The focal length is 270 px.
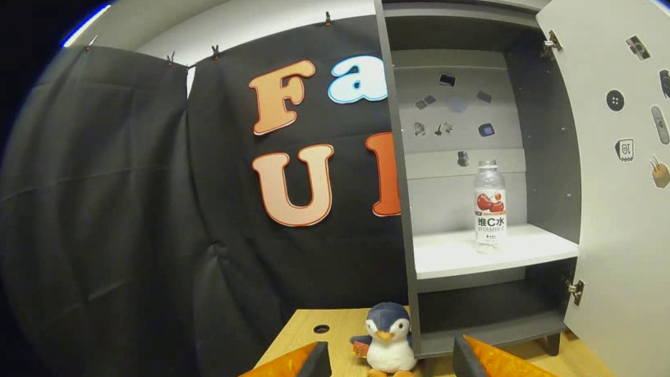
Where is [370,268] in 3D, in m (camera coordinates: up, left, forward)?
(-0.328, -0.123, 0.911)

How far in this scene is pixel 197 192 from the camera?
989 millimetres

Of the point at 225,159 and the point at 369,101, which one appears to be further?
the point at 225,159

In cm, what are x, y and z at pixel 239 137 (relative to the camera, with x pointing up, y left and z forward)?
(24.4, 39.9, 102.9)

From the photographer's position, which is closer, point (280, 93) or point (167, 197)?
point (167, 197)

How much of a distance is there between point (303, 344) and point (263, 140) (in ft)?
2.715

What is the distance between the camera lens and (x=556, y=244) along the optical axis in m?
0.392

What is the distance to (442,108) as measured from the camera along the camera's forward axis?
676 millimetres

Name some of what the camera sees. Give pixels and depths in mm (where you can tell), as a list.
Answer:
- grey cabinet (404, 173): 404 mm
- plush penguin (387, 342): 495 mm
- pale door (649, 197)
- clear bottle (491, 204)

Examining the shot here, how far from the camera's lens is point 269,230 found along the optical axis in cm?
101.5

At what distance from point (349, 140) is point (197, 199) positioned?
2.156 ft

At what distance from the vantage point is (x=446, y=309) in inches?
22.16

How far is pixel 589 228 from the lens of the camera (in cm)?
31.4

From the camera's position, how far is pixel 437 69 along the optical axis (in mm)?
668

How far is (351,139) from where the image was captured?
2.999 feet

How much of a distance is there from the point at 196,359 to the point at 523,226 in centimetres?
124.7

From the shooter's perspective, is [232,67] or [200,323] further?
[232,67]

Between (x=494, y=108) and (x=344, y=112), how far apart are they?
0.508 m
